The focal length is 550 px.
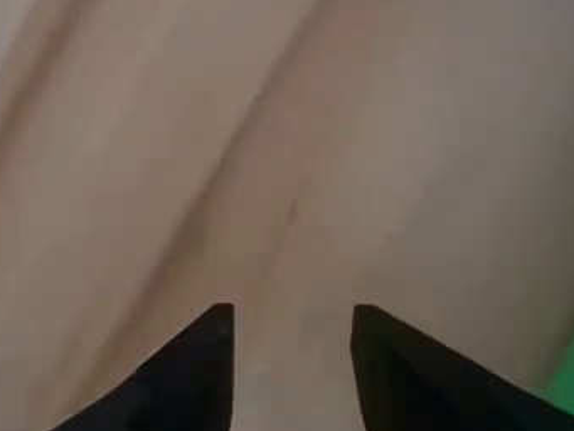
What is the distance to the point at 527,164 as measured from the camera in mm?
187

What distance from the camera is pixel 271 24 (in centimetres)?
19.4

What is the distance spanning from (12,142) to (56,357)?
82 mm

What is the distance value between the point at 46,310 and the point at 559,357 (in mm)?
178

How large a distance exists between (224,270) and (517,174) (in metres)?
0.104

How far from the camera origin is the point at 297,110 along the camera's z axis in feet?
0.630

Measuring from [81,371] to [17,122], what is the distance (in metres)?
0.095

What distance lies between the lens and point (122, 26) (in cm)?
19.7

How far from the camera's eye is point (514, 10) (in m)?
0.190

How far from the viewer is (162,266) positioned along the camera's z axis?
0.629 feet

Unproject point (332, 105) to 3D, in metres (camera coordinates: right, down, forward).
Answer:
(0.015, -0.038, 0.192)

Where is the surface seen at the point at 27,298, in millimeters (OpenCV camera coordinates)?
(-96, 31, 194)

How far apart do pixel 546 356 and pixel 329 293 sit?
73 millimetres

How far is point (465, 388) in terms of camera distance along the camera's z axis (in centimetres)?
7.2

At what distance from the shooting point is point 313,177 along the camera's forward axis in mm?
191

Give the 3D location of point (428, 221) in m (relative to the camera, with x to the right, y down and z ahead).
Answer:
(0.047, 0.002, 0.188)

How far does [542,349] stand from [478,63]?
9.7 cm

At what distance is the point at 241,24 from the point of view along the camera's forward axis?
0.195m
